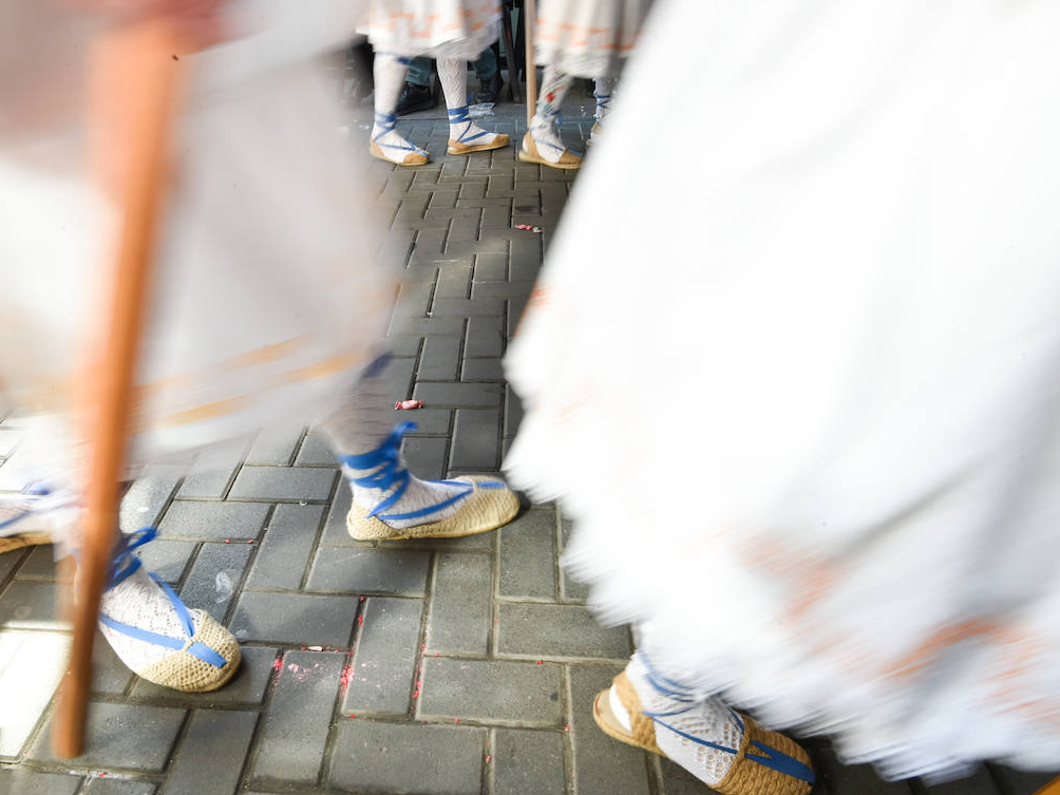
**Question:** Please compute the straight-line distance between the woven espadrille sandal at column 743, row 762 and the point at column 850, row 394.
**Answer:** 0.555 m

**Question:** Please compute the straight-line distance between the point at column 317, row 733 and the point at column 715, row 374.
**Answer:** 0.693 m

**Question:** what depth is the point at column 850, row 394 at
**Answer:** 0.488 m

